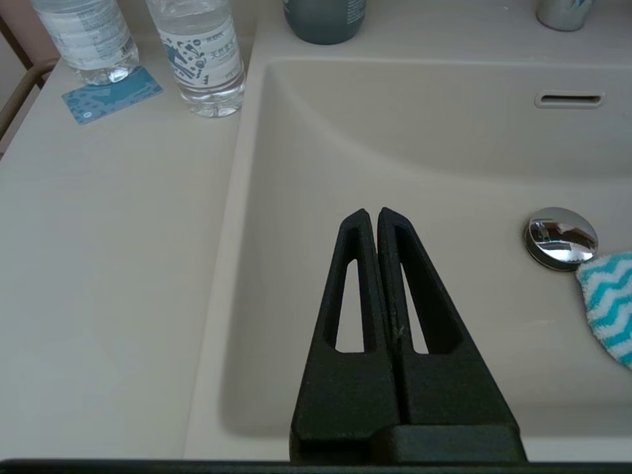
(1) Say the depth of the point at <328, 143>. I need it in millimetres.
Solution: 435 mm
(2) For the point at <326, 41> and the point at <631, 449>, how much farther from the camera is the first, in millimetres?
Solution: 193 mm
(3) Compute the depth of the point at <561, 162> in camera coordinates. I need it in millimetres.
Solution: 443 mm
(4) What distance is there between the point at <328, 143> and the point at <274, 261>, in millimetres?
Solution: 165 mm
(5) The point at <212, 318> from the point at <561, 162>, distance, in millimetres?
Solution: 399 mm
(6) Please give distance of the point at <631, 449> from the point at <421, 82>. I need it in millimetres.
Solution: 326 mm
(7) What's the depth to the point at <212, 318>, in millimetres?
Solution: 245 mm
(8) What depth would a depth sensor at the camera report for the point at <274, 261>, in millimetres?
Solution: 324 mm
